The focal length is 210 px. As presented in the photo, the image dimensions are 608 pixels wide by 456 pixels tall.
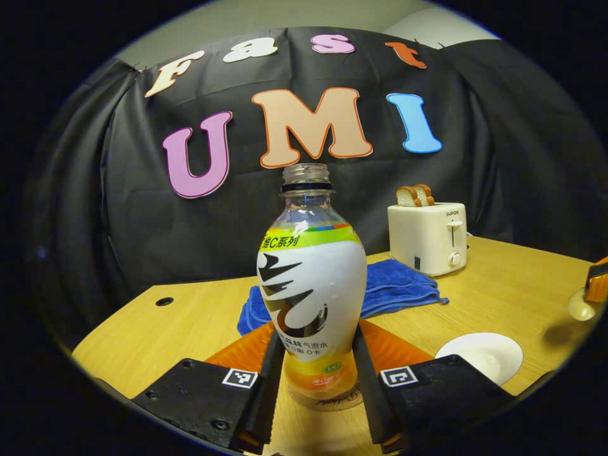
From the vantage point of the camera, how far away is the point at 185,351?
20.6cm

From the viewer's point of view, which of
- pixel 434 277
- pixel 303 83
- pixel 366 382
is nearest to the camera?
pixel 366 382

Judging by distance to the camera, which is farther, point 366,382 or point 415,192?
point 415,192

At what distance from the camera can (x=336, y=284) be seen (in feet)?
0.283

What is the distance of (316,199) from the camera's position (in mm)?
101

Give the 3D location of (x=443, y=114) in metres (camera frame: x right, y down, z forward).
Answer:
(0.531, -0.516, 0.535)

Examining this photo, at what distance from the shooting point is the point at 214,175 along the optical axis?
552 mm

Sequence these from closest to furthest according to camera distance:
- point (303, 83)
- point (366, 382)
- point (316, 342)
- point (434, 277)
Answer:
1. point (366, 382)
2. point (316, 342)
3. point (434, 277)
4. point (303, 83)

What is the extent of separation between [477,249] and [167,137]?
106.2 centimetres

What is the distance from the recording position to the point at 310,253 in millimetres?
85

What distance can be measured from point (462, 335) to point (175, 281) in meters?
0.753

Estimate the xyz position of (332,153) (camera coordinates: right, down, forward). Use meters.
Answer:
(0.082, -0.251, 0.560)

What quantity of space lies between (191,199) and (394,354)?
0.639 meters

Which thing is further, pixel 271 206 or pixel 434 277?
pixel 271 206

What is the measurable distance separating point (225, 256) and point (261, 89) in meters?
0.636

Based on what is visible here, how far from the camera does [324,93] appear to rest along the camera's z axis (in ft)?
1.747

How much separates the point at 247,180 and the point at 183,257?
0.343 m

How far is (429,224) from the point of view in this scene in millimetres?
315

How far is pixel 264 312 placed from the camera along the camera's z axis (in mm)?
288

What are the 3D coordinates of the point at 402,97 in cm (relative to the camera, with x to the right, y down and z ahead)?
(35.9, -57.2, 54.8)

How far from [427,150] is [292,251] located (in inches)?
29.05

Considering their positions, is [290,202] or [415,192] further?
[415,192]

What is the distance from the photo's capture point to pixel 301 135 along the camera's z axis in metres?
0.548
